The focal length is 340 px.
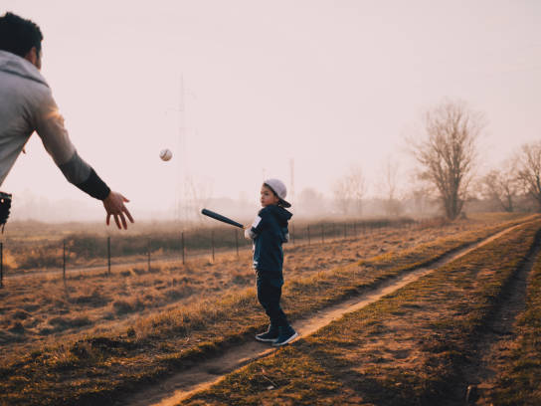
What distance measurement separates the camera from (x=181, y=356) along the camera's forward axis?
447cm

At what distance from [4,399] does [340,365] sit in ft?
11.4

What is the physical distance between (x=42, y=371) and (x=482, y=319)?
6199mm

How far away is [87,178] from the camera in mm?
2150

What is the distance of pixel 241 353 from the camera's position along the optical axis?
15.6 feet

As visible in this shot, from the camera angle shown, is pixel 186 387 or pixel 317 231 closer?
pixel 186 387

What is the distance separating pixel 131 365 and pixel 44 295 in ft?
38.1

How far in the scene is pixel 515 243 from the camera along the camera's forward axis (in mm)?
16194

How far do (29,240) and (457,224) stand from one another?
4931cm

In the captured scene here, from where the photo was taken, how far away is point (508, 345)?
4406mm

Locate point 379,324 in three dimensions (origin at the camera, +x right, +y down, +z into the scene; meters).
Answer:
(1.74, 1.95, 5.43)

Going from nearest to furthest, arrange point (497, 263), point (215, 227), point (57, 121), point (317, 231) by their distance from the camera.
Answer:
point (57, 121)
point (497, 263)
point (215, 227)
point (317, 231)

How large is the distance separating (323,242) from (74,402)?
2932 cm

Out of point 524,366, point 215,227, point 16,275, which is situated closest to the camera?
point 524,366

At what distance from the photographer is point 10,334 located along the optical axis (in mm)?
9042

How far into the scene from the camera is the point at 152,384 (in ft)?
12.6

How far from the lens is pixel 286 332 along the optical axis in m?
4.86

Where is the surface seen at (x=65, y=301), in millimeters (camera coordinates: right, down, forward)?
(-7538, 3600, 12554)

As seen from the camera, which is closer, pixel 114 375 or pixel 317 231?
pixel 114 375

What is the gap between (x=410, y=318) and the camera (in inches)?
224

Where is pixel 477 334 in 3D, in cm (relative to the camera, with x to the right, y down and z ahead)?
(295, 188, 483)

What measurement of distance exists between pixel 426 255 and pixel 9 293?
1751 centimetres

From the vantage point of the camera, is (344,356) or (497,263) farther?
(497,263)
